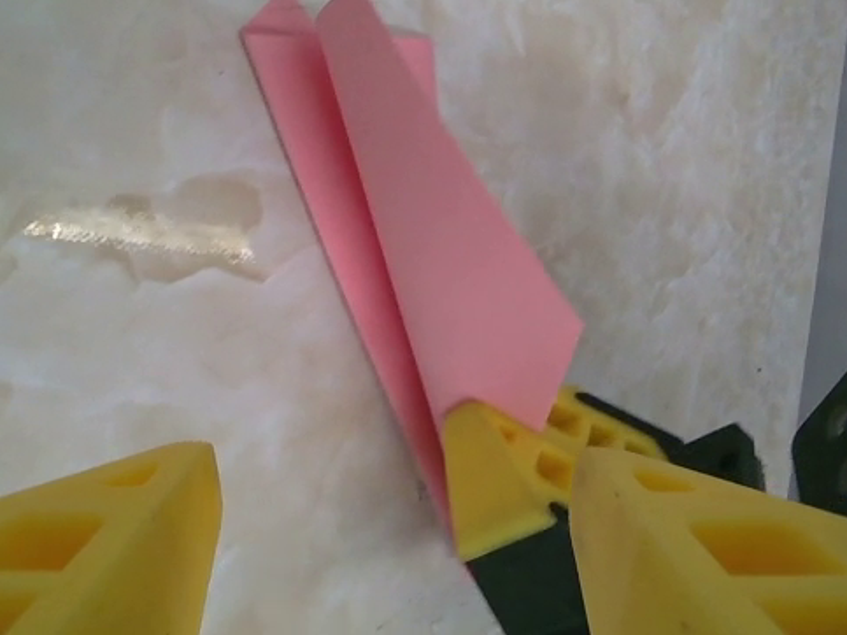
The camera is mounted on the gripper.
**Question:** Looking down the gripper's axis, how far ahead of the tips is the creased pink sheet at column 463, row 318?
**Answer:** 8.0cm.

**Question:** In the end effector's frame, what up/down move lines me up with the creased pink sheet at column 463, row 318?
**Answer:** 2.7cm down.

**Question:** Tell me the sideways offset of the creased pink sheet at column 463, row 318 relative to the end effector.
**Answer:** 1.7cm to the right.

